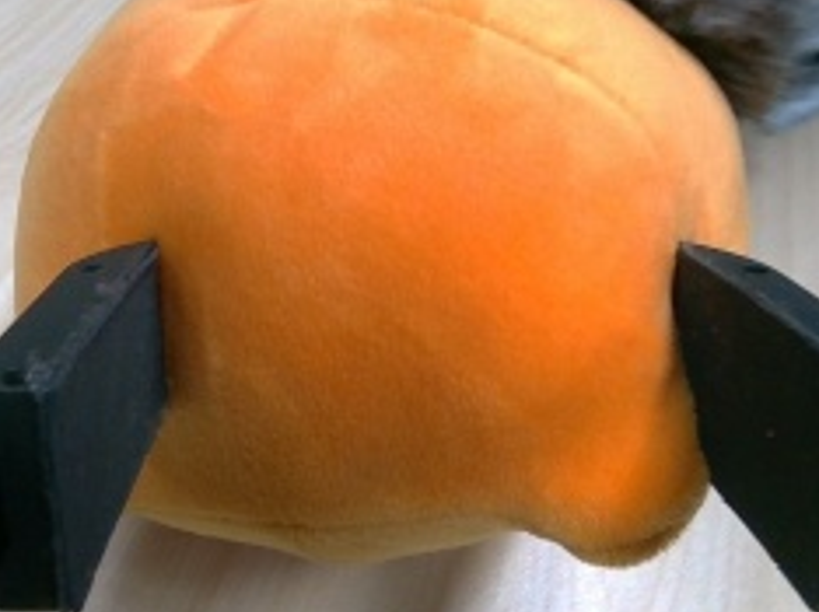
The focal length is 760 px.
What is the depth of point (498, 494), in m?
0.09
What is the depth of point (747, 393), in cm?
8.0
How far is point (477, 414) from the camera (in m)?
0.08
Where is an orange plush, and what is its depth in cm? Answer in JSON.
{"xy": [411, 145], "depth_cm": 8.4}
